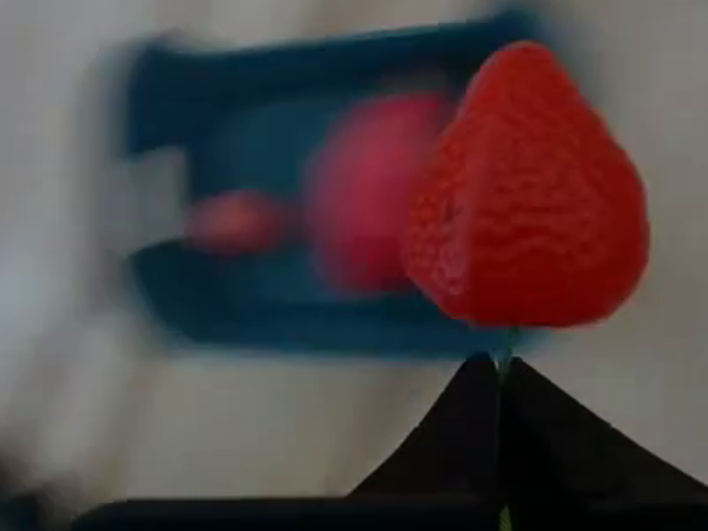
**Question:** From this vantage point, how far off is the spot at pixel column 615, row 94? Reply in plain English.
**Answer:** Estimated at 0.196 meters.

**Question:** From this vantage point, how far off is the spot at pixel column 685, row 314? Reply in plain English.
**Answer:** Estimated at 0.190 meters.

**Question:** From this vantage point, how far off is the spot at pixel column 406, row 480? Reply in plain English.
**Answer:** Estimated at 0.060 meters.

